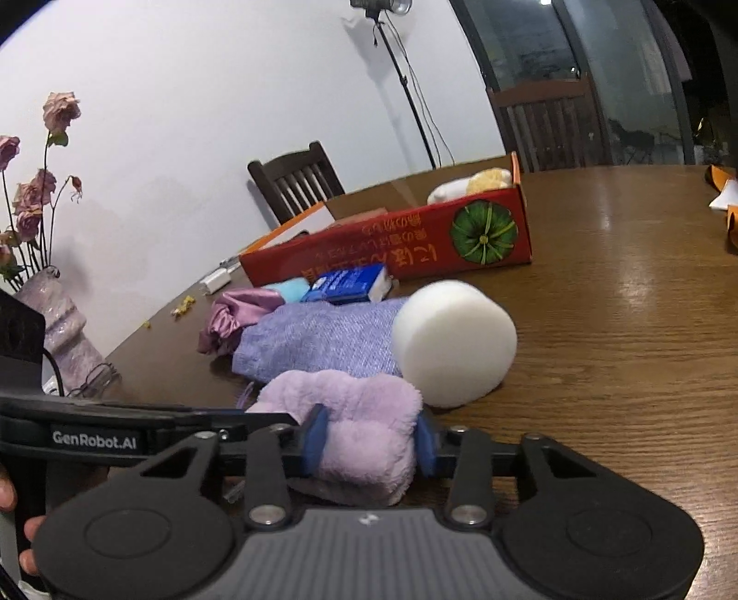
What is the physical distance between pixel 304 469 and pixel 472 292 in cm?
10.7

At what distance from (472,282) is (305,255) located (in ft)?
0.572

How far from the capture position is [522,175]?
54.5 centimetres

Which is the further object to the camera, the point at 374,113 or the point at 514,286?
the point at 374,113

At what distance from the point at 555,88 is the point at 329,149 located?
3.078ft

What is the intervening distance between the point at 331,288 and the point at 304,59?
145.2 centimetres

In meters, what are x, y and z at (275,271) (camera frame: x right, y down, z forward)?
(-0.110, -0.071, 0.382)

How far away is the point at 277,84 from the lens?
1.028m

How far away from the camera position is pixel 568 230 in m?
0.299

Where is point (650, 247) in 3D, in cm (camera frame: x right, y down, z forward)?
(24.7, -7.6, 22.0)

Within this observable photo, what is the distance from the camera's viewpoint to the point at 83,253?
553 millimetres

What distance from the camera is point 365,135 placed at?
5.004 feet

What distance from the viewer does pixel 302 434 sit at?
0.104 metres

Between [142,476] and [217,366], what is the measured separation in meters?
0.288

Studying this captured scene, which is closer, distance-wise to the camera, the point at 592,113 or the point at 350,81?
the point at 592,113

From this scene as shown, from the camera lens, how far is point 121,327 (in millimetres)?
646

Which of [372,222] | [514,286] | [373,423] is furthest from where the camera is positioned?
[372,222]

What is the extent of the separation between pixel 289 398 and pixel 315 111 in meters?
1.451

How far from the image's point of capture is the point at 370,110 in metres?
1.571

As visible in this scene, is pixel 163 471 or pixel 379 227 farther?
pixel 379 227

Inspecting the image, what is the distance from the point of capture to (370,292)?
288mm

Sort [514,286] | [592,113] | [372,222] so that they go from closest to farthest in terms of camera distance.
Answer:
[514,286] < [372,222] < [592,113]

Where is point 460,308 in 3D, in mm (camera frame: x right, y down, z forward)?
(39, -11, 147)
